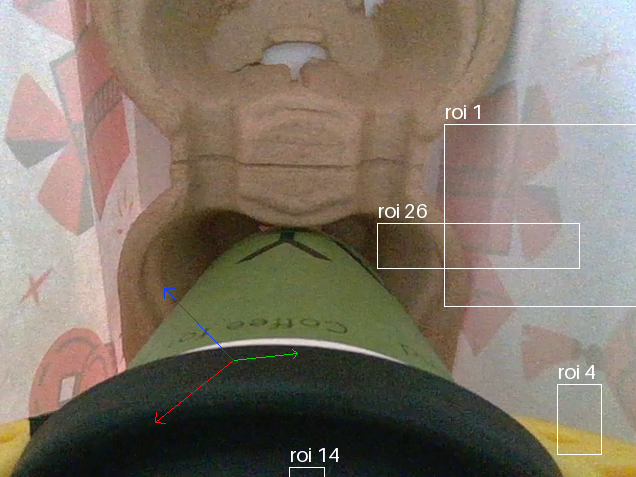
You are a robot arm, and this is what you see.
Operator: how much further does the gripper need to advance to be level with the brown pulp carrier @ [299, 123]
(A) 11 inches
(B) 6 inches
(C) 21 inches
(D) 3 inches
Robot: (D) 3 inches
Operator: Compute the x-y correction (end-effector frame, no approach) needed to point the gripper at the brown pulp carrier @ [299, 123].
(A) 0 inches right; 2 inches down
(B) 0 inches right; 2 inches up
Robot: (B) 0 inches right; 2 inches up
